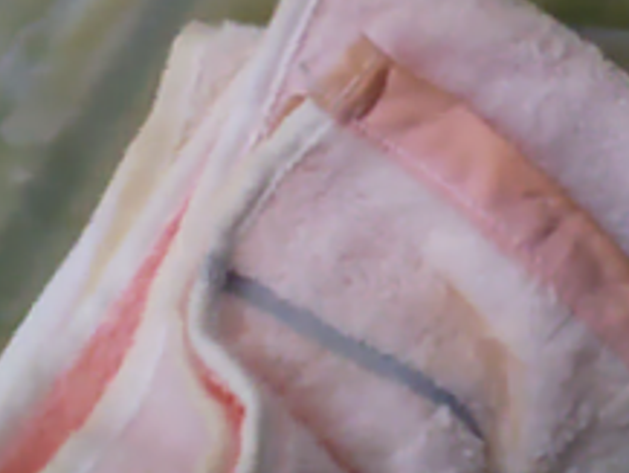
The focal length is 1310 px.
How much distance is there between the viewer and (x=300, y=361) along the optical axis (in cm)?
20.2

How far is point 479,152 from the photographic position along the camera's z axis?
20.6 cm

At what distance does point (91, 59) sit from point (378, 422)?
136 mm

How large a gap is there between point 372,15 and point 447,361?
58 millimetres

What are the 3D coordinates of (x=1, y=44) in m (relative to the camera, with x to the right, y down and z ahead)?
(-0.070, -0.043, 0.302)

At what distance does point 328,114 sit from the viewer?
0.682 feet

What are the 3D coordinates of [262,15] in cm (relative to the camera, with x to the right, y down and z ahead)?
(-1.2, -5.0, 29.7)

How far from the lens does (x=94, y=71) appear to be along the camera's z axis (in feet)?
0.99

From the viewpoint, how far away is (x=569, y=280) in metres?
0.20

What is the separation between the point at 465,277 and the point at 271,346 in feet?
0.10

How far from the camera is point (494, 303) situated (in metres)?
0.20

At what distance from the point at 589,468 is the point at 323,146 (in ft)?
0.21

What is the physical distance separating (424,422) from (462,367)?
1.0 centimetres

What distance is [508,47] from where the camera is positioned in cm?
21.4

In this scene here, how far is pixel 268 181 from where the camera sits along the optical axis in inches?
8.16

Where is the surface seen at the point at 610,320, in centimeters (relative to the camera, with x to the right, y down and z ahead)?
(4.6, 1.3, 20.1)

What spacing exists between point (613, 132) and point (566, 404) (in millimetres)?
47

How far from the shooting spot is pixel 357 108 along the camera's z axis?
208 mm
